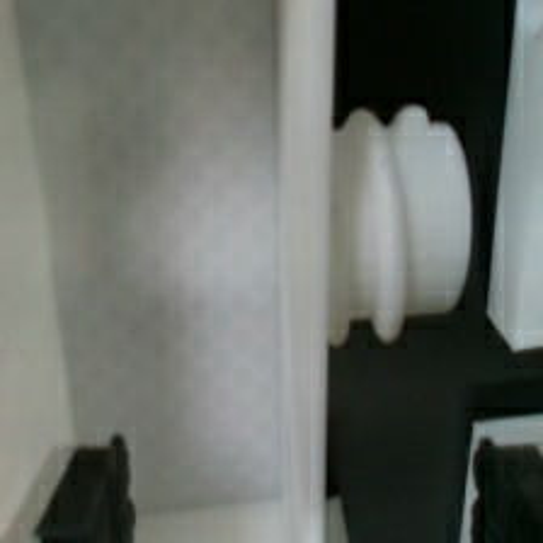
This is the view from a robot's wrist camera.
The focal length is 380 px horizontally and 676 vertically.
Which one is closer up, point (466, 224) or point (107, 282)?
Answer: point (466, 224)
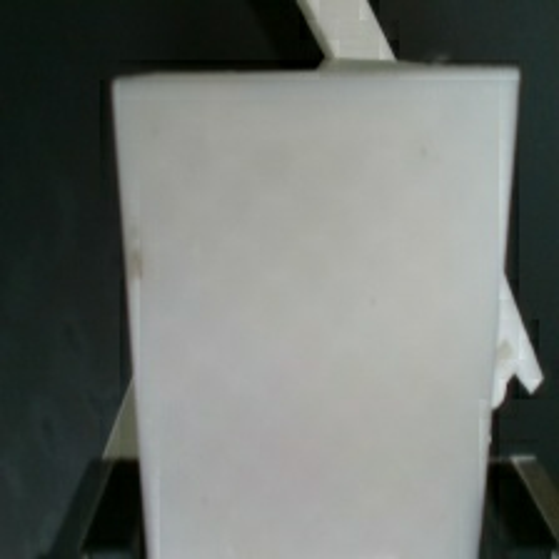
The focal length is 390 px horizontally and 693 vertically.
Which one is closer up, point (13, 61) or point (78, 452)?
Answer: point (13, 61)
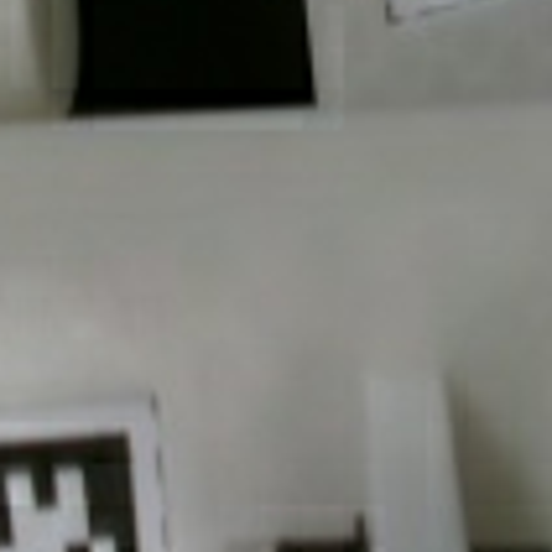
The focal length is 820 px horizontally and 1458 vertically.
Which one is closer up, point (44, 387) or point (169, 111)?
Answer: point (44, 387)
